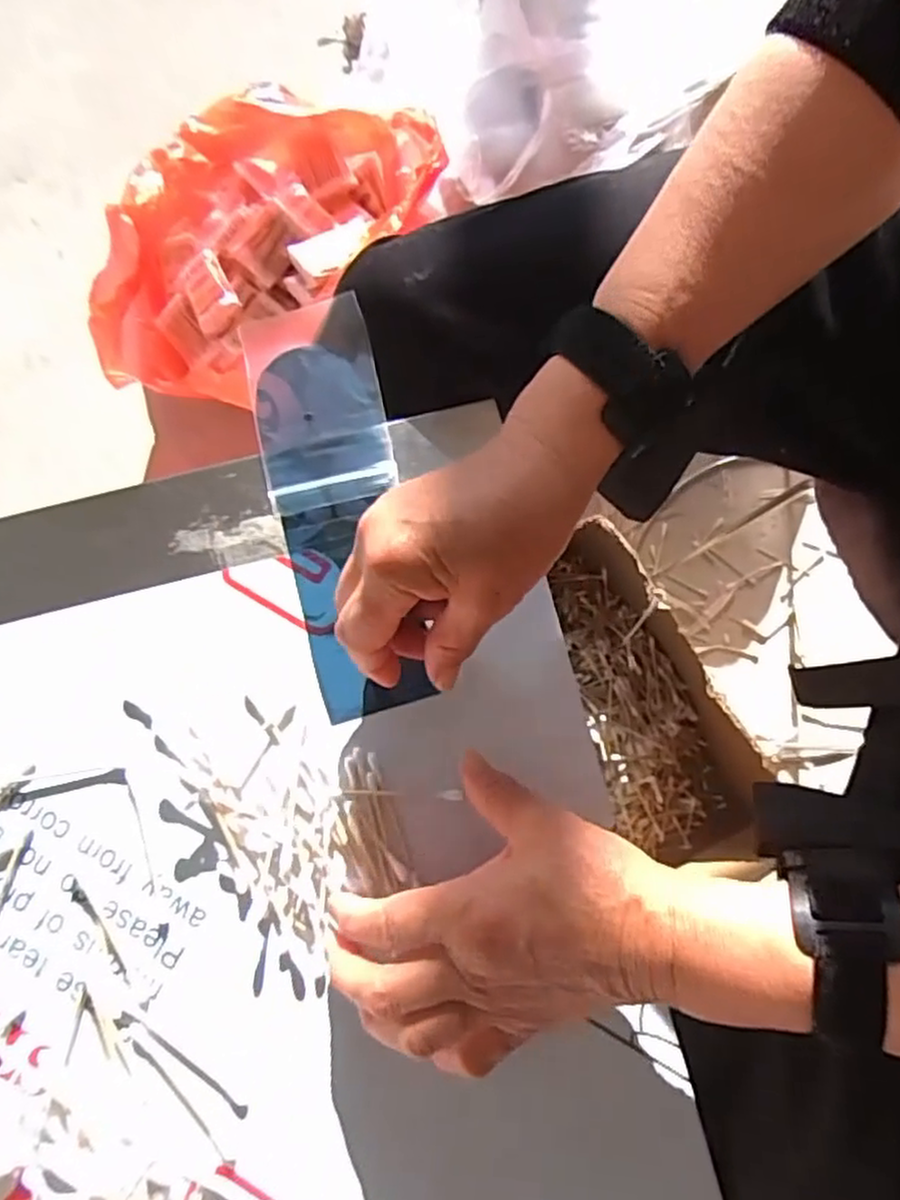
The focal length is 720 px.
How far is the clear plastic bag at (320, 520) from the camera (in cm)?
37.3
